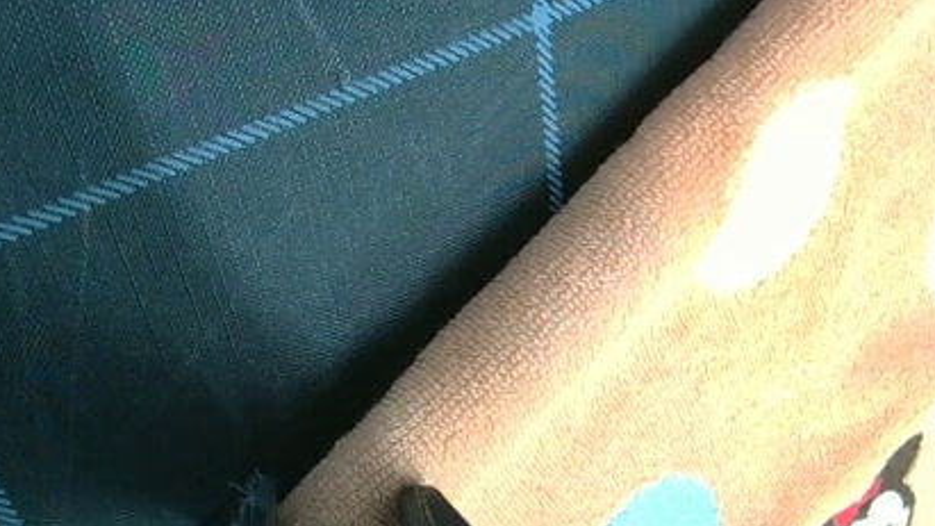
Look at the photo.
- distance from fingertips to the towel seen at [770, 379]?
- The gap is 112 mm.
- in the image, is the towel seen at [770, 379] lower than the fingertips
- No.
